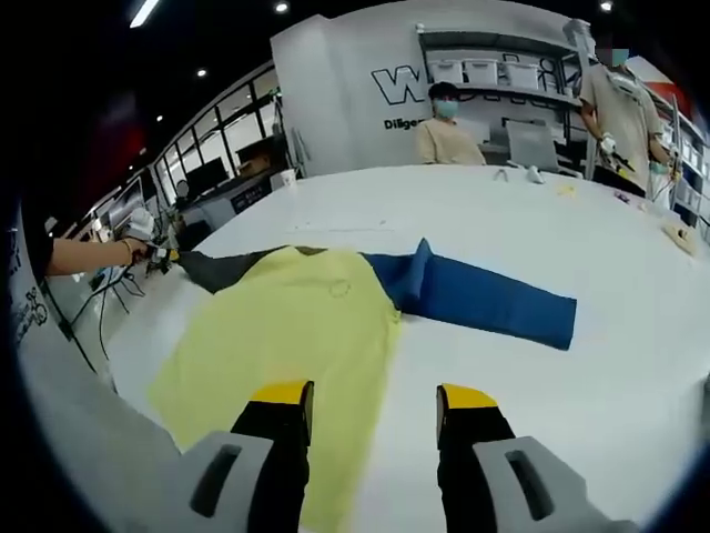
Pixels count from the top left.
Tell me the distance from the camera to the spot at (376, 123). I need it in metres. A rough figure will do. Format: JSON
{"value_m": 2.2}
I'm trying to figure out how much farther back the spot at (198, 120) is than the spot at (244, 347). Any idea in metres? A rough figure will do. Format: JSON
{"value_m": 2.8}
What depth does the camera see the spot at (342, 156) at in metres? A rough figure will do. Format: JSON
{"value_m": 2.4}
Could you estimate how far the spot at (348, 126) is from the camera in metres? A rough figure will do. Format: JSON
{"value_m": 2.3}
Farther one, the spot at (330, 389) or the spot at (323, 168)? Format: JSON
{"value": "spot at (323, 168)"}
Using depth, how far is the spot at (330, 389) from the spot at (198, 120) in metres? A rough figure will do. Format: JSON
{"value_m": 5.7}
